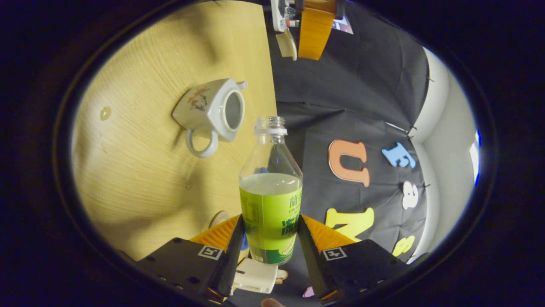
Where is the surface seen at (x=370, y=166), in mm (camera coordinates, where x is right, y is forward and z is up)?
(630, 732, -72)

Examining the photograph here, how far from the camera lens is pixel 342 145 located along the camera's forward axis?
800mm

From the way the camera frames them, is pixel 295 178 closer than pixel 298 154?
Yes

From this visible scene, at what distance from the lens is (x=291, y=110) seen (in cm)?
96.0

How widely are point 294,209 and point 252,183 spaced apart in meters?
0.043

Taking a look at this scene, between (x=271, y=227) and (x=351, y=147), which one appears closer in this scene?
(x=271, y=227)

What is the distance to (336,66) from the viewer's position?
0.693 meters

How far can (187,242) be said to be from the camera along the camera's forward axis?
0.199ft

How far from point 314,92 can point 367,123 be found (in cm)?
55.6

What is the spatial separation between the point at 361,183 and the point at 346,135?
1.277 ft

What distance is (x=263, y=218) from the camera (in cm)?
10.1

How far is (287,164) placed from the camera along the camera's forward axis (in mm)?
109

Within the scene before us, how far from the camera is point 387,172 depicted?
71.8cm

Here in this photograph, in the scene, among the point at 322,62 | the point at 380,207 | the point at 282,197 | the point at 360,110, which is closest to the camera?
the point at 282,197

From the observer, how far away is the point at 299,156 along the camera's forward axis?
2.411ft

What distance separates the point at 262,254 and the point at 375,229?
31.00 inches

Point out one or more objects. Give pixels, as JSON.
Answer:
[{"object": "uncapped water bottle", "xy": [270, 192]}, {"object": "round coaster", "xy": [219, 219]}, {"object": "white teapot", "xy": [213, 111]}, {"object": "water drop", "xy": [104, 113]}]

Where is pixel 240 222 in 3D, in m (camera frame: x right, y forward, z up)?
(-0.033, 0.118, -0.074)
